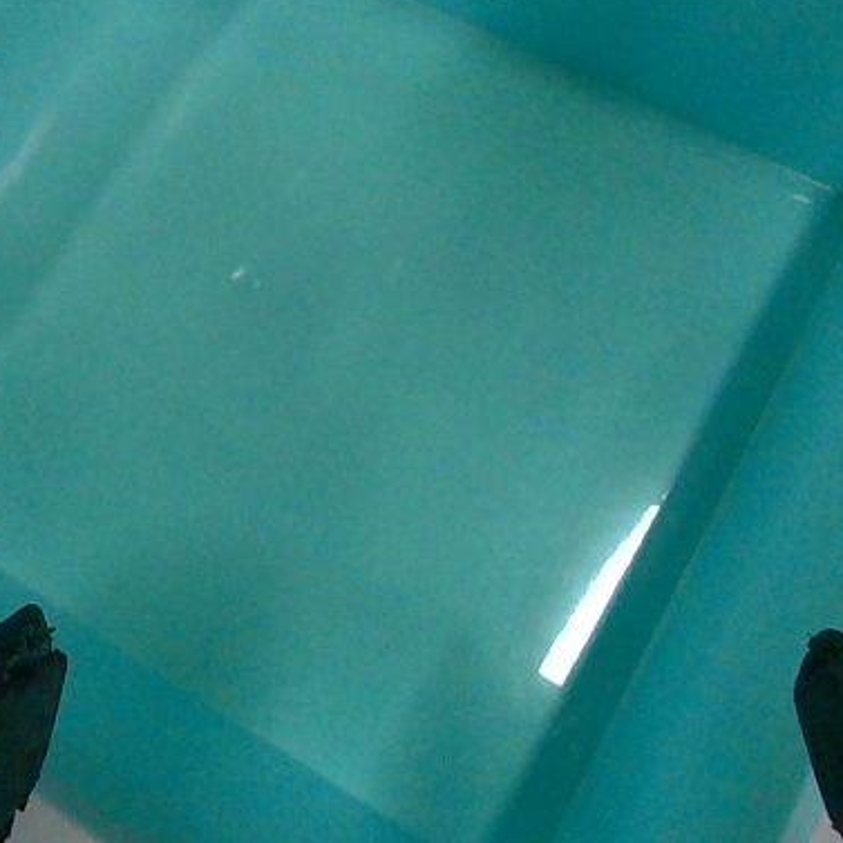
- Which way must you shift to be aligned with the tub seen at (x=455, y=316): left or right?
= right
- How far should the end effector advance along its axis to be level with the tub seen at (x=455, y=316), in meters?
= 0.167
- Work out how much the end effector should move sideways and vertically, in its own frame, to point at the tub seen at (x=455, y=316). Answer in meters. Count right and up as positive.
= 0.019, -0.030
